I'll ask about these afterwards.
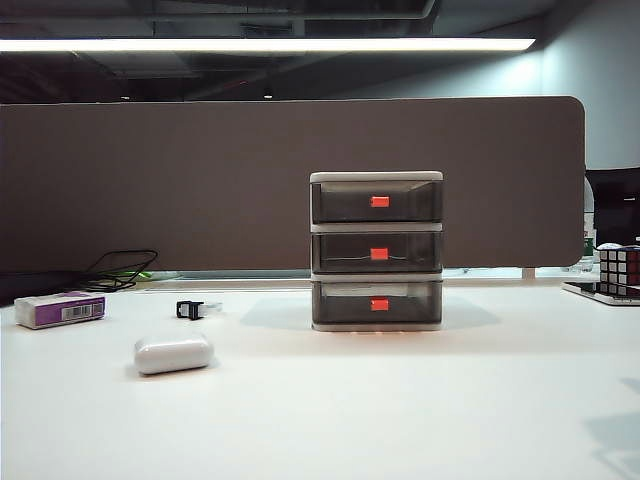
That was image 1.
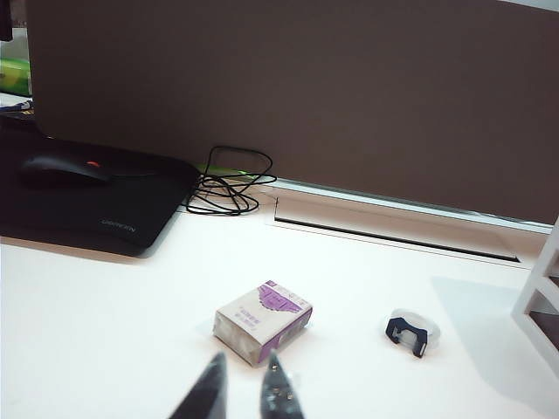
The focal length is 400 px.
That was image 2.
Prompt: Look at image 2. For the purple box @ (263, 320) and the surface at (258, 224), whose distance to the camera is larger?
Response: The surface at (258, 224)

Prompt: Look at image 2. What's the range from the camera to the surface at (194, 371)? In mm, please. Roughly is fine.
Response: 314 mm

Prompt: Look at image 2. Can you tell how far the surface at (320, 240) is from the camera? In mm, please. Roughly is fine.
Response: 554 mm

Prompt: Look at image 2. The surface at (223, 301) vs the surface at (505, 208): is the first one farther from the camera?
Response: No

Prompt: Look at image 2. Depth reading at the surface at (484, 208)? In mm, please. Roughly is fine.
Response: 696 mm

